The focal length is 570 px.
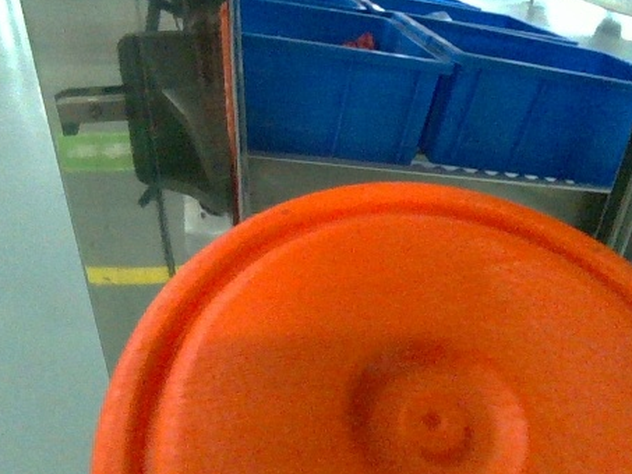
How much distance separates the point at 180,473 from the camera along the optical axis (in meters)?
0.073

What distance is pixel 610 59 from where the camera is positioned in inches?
45.02

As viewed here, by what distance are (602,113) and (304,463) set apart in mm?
953

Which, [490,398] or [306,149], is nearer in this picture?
[490,398]

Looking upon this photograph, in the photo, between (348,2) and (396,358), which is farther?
(348,2)

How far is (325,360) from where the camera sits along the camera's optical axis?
81mm

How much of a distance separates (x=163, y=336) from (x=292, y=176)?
71.2 cm

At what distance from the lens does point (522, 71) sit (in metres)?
0.820

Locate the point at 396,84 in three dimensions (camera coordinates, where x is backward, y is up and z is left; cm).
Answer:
(-79.6, 21.6, -11.3)

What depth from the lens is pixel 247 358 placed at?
0.081 m

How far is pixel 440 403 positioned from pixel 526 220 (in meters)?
0.031

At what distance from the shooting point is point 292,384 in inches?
3.10

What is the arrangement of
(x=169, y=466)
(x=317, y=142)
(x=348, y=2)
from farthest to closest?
(x=348, y=2)
(x=317, y=142)
(x=169, y=466)

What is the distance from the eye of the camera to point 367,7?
122.2cm

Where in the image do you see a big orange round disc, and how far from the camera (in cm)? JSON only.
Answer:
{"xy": [430, 393], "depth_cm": 7.8}

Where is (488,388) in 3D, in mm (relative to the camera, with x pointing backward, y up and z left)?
(-80, -21, -24)

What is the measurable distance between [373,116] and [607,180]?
43.7 centimetres

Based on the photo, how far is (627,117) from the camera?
88.8 cm
